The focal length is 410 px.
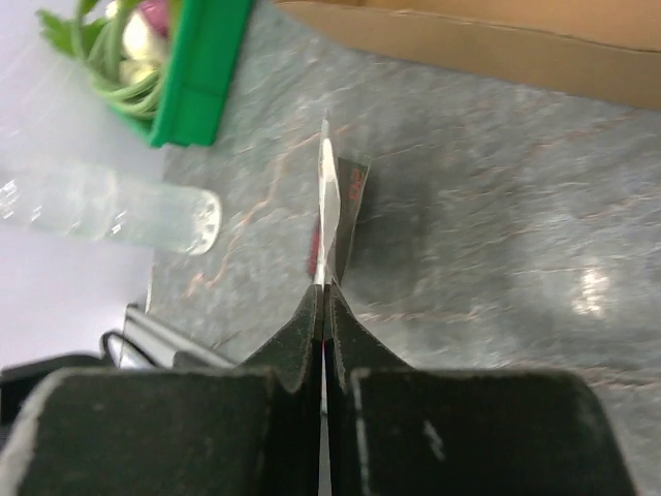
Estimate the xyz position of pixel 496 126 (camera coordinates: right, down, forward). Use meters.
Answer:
(0.078, -0.057, 0.186)

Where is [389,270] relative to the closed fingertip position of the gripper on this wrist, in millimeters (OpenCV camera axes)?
(36, -6, 76)

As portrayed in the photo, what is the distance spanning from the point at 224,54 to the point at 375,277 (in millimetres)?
282

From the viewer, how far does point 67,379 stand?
3.4 cm

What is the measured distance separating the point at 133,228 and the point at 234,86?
169 mm

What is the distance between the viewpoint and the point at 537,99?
17.3 cm

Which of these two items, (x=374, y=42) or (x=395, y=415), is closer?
(x=395, y=415)

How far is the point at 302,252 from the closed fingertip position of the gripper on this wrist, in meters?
0.139

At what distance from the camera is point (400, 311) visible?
0.216 m

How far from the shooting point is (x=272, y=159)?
0.330 meters

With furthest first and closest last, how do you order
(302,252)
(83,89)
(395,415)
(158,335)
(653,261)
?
(83,89) → (158,335) → (302,252) → (653,261) → (395,415)

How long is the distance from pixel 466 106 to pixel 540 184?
0.057 meters

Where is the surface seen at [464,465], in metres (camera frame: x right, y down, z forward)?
(0.010, 0.016, 0.030)

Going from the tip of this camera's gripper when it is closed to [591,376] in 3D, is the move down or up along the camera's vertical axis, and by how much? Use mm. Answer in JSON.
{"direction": "down", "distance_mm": 29}

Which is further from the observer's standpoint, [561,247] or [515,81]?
[515,81]

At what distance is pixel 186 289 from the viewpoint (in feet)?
1.407

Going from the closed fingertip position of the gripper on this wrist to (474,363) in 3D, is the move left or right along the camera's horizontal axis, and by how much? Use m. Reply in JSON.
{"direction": "right", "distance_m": 0.068}

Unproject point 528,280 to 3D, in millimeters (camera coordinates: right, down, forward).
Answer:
(84, 13, 168)

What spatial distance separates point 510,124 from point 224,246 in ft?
0.881

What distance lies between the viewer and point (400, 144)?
0.229 meters

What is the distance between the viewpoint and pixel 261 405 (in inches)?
1.34

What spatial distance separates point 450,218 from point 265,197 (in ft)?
0.571

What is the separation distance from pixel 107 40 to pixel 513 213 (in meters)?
0.481

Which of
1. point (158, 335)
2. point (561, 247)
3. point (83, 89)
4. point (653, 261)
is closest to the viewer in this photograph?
point (653, 261)

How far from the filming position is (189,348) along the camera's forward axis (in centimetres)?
40.2

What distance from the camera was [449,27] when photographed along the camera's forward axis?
0.508 ft

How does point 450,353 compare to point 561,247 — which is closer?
point 561,247
